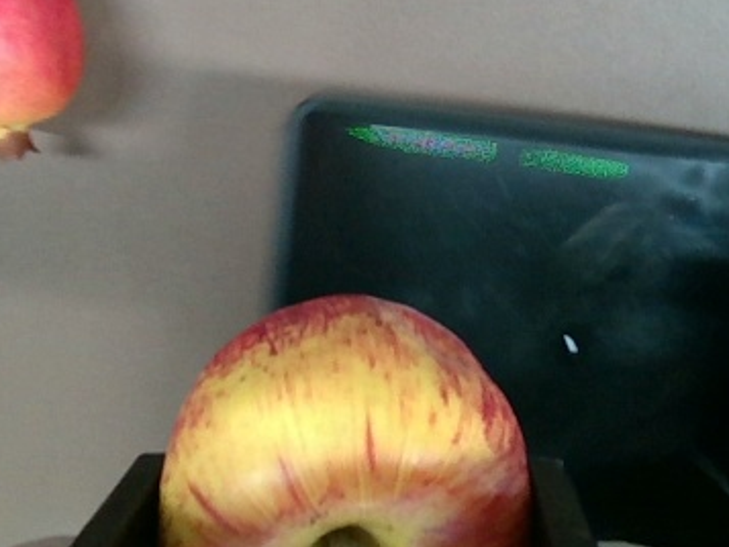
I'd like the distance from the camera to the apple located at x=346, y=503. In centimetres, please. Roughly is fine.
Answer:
13
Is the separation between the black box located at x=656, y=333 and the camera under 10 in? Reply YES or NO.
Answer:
NO
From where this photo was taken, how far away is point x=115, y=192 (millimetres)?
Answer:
384
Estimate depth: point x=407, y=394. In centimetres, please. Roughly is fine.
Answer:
13
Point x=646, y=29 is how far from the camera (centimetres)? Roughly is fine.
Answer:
37
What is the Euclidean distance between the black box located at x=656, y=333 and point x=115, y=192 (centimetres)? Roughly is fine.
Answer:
29
